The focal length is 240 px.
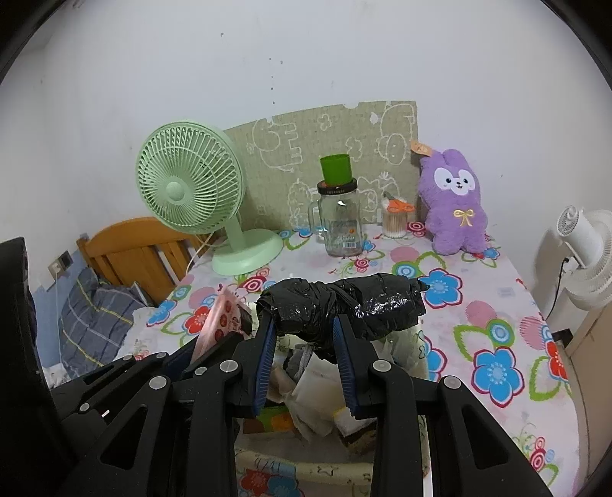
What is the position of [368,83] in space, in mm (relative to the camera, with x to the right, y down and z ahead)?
(134, -368, 370)

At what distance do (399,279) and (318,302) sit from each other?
0.172 ft

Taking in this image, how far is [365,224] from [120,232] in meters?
0.878

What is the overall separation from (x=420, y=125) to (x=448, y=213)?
20.5 cm

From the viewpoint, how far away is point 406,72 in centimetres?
33.3

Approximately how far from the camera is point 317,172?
1.683 feet

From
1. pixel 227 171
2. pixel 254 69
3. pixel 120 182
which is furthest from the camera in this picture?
pixel 120 182

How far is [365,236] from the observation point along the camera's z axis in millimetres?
500

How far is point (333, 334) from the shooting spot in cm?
11.4

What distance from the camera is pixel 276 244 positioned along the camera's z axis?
1.726ft

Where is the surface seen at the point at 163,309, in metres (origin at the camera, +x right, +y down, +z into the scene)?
(-0.295, 0.100, 0.425)

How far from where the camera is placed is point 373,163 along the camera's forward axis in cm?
47.3

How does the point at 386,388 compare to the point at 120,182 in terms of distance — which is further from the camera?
the point at 120,182

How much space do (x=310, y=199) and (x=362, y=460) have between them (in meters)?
0.522

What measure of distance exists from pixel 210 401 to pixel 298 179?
1.727ft

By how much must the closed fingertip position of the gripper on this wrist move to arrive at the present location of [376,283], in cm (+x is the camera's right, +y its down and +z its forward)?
(4.2, -2.3, 0.7)

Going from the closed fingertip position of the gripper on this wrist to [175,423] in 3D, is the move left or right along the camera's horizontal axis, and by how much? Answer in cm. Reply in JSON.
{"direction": "left", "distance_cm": 4.7}

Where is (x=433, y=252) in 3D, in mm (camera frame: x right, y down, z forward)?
(249, -19, 406)

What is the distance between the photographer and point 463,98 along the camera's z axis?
12.84 inches

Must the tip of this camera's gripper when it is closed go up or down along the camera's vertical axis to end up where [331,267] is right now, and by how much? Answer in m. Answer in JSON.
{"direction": "up", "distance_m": 0.027}

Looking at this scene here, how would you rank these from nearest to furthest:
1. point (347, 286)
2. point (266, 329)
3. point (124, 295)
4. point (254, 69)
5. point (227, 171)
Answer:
point (266, 329), point (347, 286), point (227, 171), point (254, 69), point (124, 295)

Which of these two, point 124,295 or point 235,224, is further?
point 124,295

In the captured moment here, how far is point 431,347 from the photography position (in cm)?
25.1

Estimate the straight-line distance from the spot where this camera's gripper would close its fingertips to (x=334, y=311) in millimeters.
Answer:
18

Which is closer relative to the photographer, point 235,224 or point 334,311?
point 334,311

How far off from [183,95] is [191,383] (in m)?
0.649

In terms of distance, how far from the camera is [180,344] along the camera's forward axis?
33.3 centimetres
